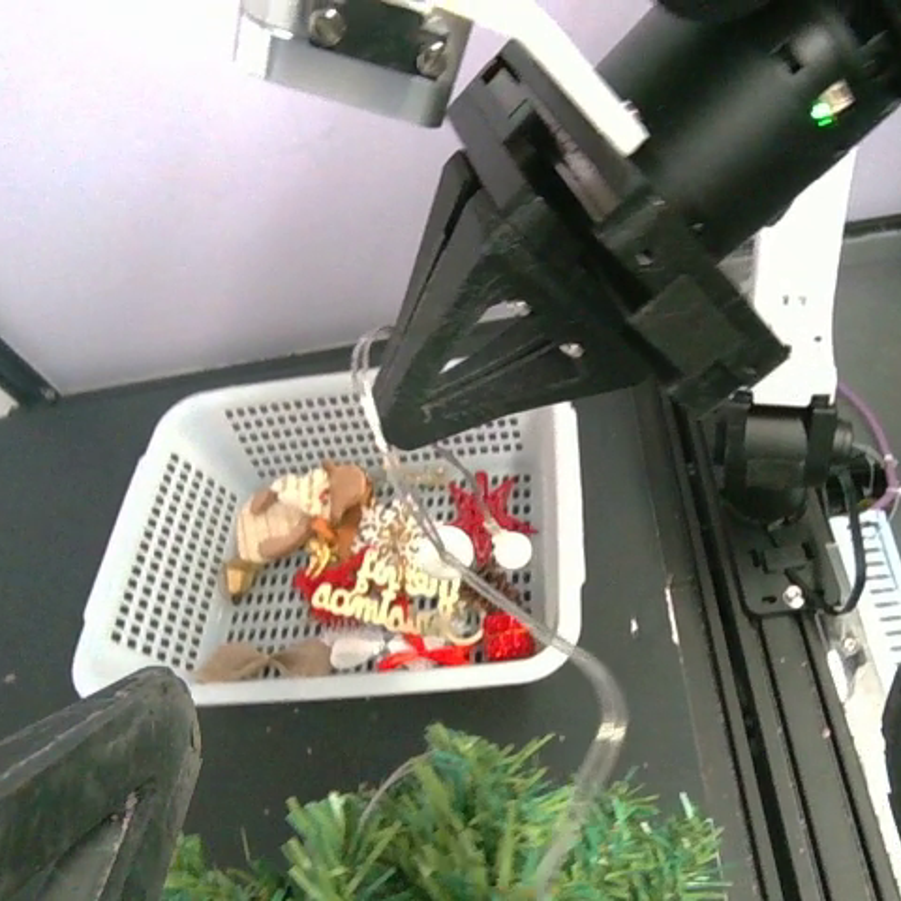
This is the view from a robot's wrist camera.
1. I need to center on the foliage located at x=458, y=830. Shift left or right?
left
2. Robot self-check: advance 20 cm in gripper direction; still short of the foliage located at x=458, y=830?
No.
3. Vertical offset of the foliage located at x=458, y=830 w.r.t. gripper axis, gripper frame. I need it in cm. Roughly is fine.
down 13
